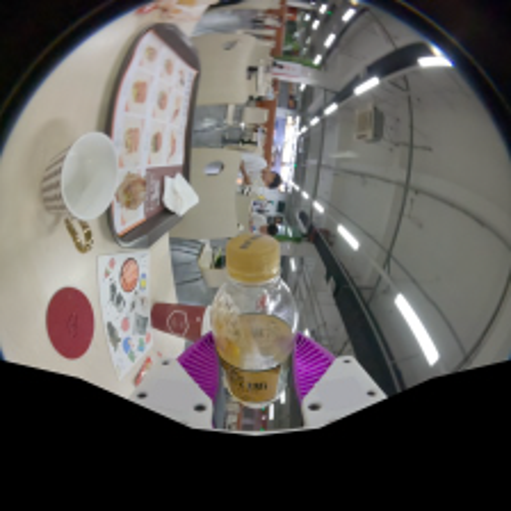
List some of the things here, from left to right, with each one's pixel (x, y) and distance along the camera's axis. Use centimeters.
sticker sheet: [122, 277], 26.0 cm
white crumpled napkin: [179, 197], 39.1 cm
dark red card: [181, 320], 35.6 cm

